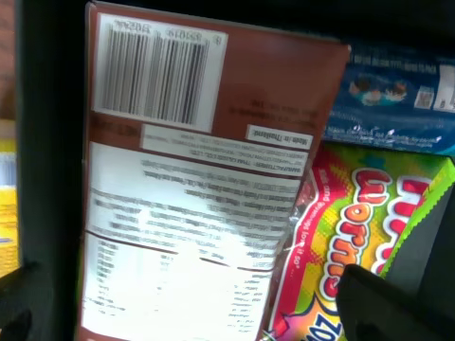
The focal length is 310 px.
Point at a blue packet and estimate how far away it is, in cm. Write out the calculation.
Pixel: (412, 103)
Edge pixels: (407, 149), (419, 51)
Apparent size = √((419 − 407)² + (149 − 51)²) = 99 px
Actual size ≈ 3.7 cm
Depth = focal length × actual size ÷ apparent size = 310 × 3.7 ÷ 99 = 11.6 cm
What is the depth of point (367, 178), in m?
0.13
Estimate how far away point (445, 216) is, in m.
0.16
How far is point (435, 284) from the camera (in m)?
0.17
